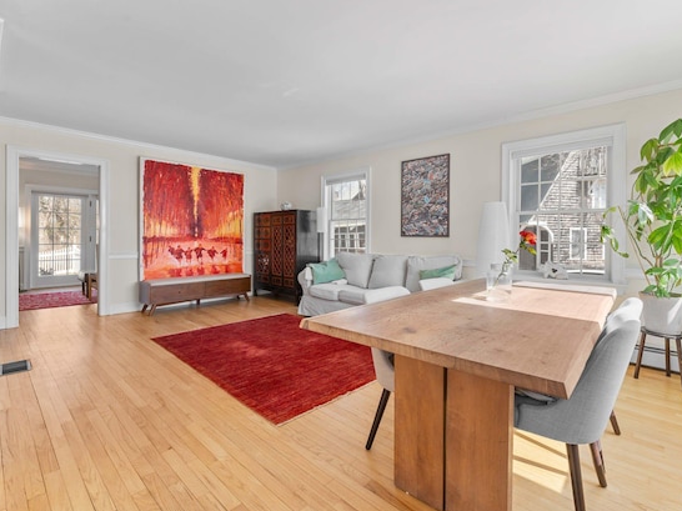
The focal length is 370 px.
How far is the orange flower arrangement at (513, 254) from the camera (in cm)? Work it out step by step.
Edges: (533, 231), (500, 275)
Actual span: about 31.0 cm
Span in the image = sqrt((533 - 500)^2 + (275 - 231)^2) = 55 px
Distance from the camera = focal length * actual span / span in the image = 370 * 31.0 / 55 = 208.5 cm
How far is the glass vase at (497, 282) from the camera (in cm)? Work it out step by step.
Edges: (498, 263), (498, 301)
Actual span: about 22.1 cm
Span in the image = 301 - 263 = 38 px
Distance from the camera = focal length * actual span / span in the image = 370 * 22.1 / 38 = 215.2 cm
